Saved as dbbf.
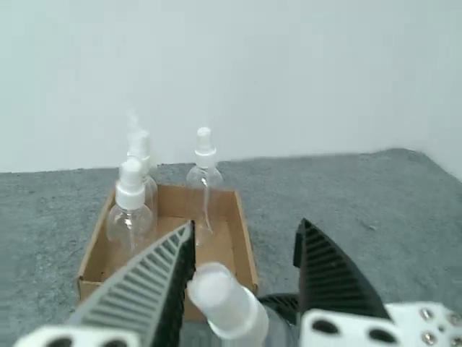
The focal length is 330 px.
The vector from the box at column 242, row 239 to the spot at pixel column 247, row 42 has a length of 33.4 cm.
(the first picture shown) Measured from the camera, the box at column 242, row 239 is 38.3 cm away.
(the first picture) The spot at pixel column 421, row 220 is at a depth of 57.6 cm.
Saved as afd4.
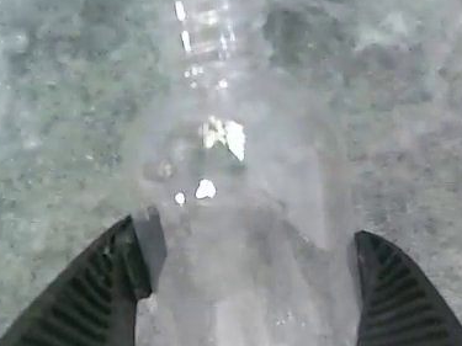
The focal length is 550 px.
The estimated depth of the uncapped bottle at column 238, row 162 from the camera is 13.9 cm.
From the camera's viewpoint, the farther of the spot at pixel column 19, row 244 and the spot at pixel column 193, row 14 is the spot at pixel column 19, row 244.
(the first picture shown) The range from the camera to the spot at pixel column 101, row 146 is 53.8 cm.
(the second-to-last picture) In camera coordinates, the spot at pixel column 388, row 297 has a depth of 40.4 cm.
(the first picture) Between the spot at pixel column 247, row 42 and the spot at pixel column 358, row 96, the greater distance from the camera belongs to the spot at pixel column 358, row 96.
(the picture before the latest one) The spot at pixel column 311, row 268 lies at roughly 10.3 cm from the camera.
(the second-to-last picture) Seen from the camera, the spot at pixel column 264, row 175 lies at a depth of 62.2 cm.
